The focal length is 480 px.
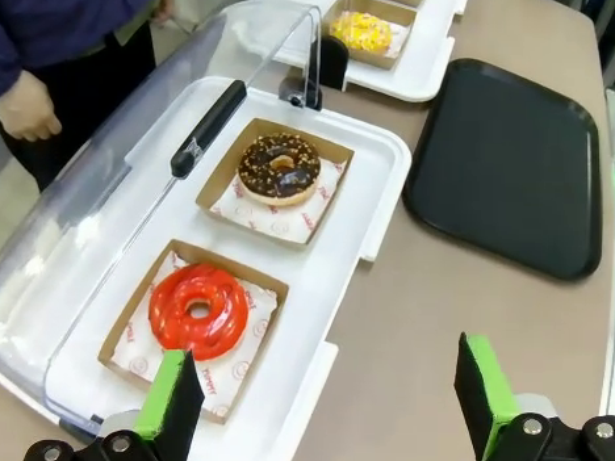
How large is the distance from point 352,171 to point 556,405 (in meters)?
0.355

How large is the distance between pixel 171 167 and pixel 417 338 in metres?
0.299

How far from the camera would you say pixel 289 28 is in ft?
1.349

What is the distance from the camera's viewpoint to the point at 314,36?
48.0 centimetres

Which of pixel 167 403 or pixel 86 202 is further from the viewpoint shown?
pixel 86 202

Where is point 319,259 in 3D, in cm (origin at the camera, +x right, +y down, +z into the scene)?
(1.3, 3.1, 50.1)

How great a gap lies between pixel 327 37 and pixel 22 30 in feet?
1.445

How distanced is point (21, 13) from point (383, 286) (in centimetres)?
60.1

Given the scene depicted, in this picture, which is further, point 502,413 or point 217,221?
point 217,221

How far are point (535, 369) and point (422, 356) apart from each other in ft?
0.414

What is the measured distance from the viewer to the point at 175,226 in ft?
1.672

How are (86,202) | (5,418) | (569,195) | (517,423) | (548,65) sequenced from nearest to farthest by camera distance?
(517,423) → (86,202) → (5,418) → (569,195) → (548,65)

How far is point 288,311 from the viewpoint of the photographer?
469mm

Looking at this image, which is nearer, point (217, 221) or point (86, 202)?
point (86, 202)

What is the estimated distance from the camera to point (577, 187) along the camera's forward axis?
0.580m

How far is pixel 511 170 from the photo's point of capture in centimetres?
58.7

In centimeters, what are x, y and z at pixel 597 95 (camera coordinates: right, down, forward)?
(50.2, -22.7, 69.4)

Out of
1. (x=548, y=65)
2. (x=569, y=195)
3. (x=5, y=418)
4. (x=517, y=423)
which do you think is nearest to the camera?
(x=517, y=423)

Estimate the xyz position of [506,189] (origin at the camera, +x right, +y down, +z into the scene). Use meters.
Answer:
(0.254, -0.050, 0.570)

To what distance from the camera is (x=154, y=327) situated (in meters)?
0.420

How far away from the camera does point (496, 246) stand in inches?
20.63

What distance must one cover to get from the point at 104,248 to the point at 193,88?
164 mm

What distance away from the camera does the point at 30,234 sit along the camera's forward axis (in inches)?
12.90
